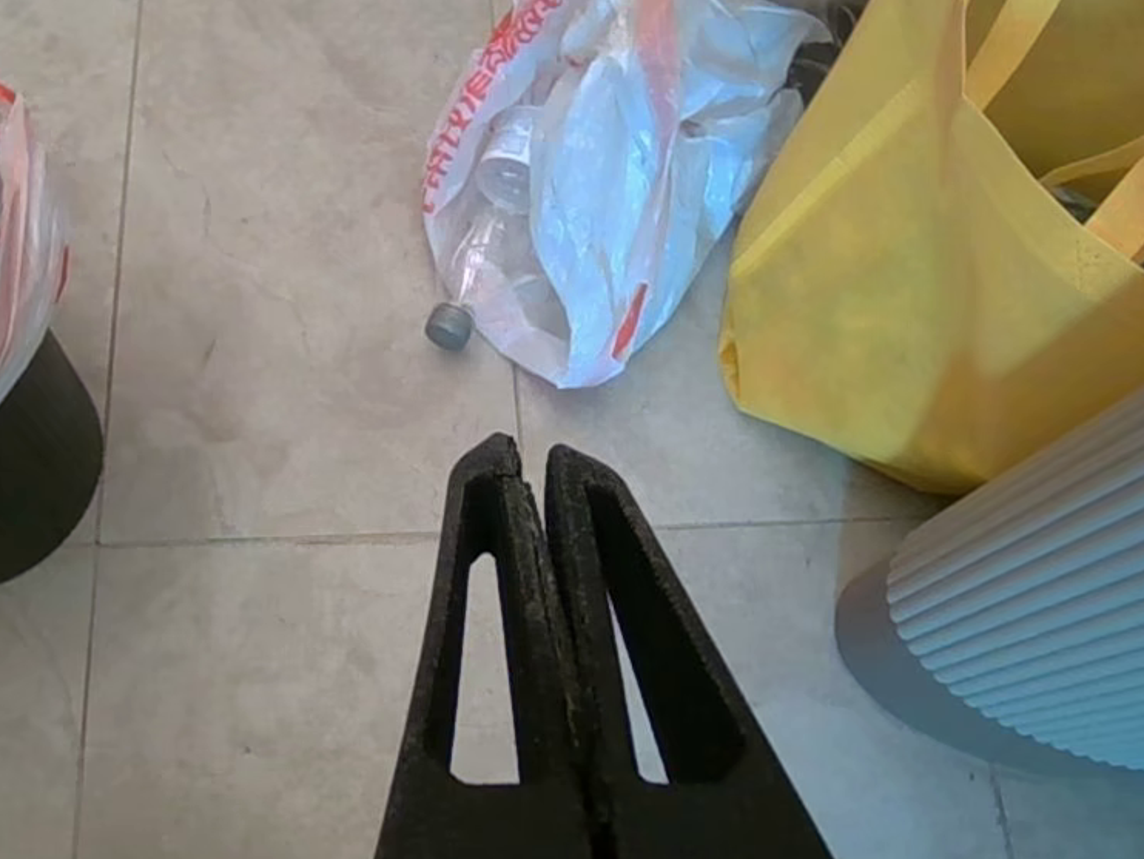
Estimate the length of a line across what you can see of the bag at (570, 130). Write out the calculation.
True span ≈ 21.0 cm
Endpoints: (469, 67), (727, 228)
Span in pixels = sqrt((727 - 469)^2 + (228 - 67)^2) = 304 px
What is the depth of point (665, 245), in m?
0.63
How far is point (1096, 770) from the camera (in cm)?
64.3
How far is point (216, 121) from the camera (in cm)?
81.2
